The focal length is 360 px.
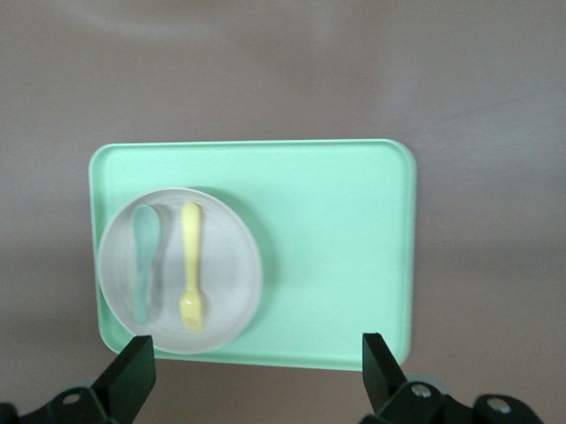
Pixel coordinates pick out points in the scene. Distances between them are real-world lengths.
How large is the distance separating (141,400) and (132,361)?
0.071 ft

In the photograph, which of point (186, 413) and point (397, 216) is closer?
point (397, 216)

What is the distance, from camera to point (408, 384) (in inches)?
4.31

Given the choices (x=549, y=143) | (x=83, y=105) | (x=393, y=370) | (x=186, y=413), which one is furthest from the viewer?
(x=186, y=413)

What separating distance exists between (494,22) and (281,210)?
11.62 inches

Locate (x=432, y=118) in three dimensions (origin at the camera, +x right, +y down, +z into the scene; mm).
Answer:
(160, -100, 376)

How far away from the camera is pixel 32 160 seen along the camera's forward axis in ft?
1.45

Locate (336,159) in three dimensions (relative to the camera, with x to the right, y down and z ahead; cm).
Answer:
(6.0, -5.8, 39.2)

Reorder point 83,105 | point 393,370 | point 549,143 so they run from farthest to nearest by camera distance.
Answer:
point 83,105 > point 549,143 > point 393,370

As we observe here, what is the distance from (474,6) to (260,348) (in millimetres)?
444

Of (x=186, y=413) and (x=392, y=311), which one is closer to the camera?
(x=392, y=311)

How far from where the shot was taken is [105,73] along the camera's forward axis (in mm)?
417

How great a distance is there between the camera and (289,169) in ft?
1.31

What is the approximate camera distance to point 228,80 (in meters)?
0.40

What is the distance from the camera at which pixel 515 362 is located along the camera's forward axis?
394 millimetres

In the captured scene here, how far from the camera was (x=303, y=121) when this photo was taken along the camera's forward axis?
0.39m

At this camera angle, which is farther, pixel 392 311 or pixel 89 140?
pixel 89 140

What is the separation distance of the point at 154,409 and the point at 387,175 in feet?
1.37

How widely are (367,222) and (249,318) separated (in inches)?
6.90

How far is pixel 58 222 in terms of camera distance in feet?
1.46

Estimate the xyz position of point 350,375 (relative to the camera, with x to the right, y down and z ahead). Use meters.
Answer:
(0.081, 0.194, 0.420)

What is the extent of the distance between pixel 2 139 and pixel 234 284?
1.146 ft

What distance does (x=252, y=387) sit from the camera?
0.44 meters
